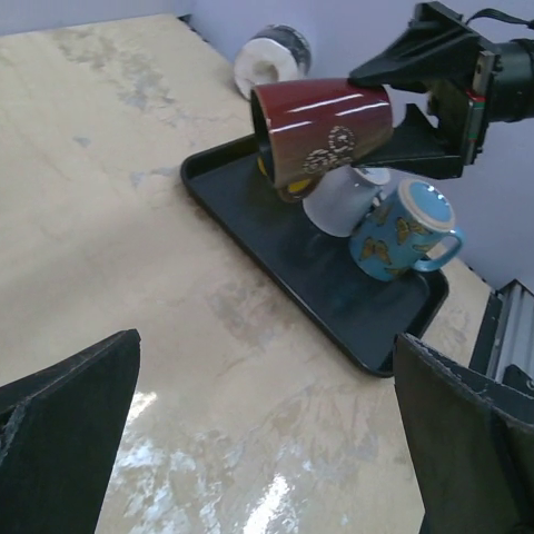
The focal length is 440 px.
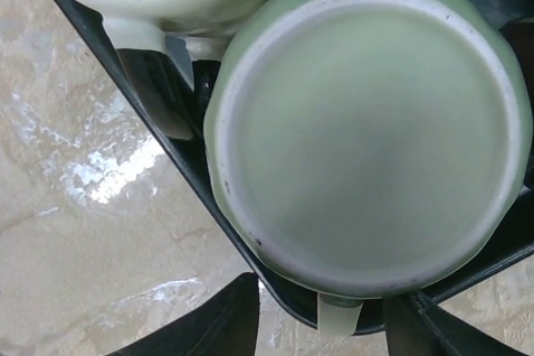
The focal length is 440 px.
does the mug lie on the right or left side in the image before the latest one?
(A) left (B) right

B

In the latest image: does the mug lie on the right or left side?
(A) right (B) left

A

